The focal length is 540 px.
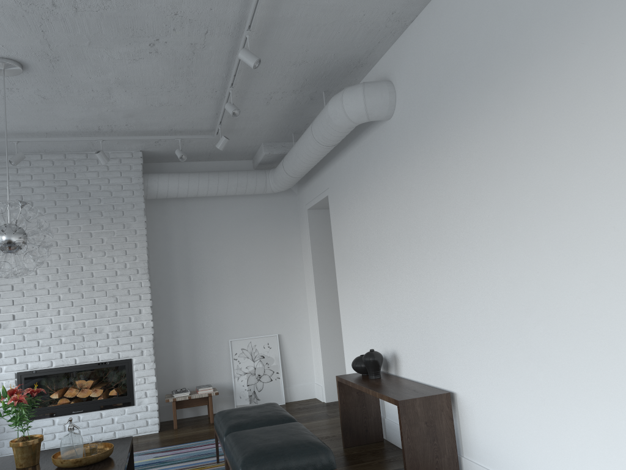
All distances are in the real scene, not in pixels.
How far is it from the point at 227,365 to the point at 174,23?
4.49 m

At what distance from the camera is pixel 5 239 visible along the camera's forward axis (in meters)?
3.70

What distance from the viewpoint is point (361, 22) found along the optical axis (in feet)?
12.6

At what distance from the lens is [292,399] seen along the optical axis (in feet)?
23.1

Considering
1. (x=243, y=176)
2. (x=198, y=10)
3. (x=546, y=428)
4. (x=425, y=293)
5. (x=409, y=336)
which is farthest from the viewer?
(x=243, y=176)

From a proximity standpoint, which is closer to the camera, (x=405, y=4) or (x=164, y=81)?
(x=405, y=4)

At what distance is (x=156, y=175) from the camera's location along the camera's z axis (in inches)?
257

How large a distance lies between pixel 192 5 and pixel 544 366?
2.94 metres

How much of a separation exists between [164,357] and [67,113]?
3.17 metres

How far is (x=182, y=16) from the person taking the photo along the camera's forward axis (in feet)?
11.6

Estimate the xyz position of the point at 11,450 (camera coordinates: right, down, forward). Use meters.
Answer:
(-3.14, 2.23, 5.63)

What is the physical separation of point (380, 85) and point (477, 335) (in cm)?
206

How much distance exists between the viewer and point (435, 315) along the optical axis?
386 cm

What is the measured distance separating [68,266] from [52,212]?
2.08 ft

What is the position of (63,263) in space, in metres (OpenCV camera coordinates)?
(-2.76, 0.31, 5.99)

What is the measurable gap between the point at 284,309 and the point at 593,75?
211 inches

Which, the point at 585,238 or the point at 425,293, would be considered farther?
the point at 425,293

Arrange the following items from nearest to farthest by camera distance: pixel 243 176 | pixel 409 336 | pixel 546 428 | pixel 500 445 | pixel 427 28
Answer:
1. pixel 546 428
2. pixel 500 445
3. pixel 427 28
4. pixel 409 336
5. pixel 243 176

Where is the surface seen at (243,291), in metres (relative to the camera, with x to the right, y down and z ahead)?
(-0.90, 0.74, 7.06)

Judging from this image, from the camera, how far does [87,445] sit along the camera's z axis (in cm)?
381

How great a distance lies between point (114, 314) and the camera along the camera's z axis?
6059mm

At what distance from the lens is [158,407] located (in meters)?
6.05

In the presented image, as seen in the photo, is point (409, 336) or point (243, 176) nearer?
point (409, 336)
